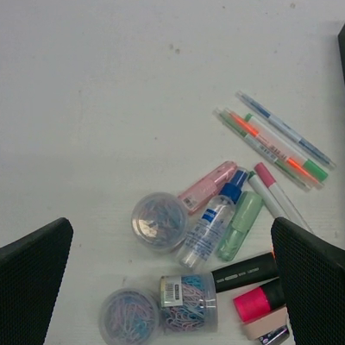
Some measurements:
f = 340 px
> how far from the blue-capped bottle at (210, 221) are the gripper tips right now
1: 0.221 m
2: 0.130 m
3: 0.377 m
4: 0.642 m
1
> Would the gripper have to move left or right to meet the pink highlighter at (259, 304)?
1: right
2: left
1
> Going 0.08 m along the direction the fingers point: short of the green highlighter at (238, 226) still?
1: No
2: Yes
2
